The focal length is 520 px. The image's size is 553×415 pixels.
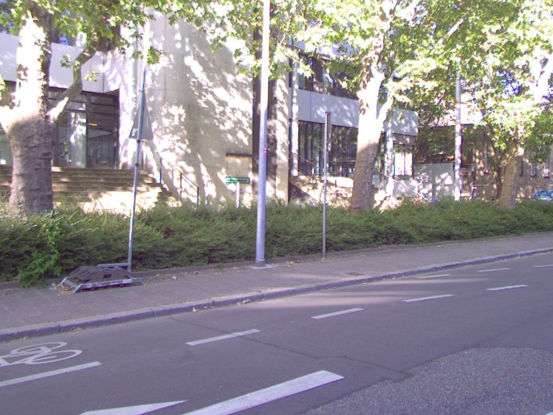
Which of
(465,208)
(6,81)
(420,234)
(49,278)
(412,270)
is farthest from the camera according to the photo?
(465,208)

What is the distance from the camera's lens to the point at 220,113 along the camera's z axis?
19.9m

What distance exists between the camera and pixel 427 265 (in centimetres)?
1147

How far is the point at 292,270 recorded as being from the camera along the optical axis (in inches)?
394

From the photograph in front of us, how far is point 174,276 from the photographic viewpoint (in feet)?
29.4

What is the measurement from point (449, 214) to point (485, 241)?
1424 millimetres

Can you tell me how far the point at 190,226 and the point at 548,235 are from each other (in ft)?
46.8

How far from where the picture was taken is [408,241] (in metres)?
14.7

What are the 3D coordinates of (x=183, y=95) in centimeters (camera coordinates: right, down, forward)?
(-342, -395, 1887)

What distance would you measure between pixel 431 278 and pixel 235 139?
38.9 feet

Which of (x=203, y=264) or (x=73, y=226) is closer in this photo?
(x=73, y=226)

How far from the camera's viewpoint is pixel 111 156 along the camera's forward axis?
2420 cm

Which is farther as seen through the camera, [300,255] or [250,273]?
[300,255]

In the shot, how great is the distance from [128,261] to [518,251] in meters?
10.7

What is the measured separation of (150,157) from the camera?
1900cm

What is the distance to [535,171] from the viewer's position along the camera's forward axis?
58369 millimetres

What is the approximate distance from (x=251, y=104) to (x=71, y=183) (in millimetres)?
8058

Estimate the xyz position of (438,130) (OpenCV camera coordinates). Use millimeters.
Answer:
(12768, -5825, 41871)

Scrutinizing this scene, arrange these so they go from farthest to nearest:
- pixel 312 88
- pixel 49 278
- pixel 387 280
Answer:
1. pixel 312 88
2. pixel 387 280
3. pixel 49 278

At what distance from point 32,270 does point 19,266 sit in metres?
0.24

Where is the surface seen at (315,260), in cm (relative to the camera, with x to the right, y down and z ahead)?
(84, 110, 1141)

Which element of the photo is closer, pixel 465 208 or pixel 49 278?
pixel 49 278

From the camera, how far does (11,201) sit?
8329mm
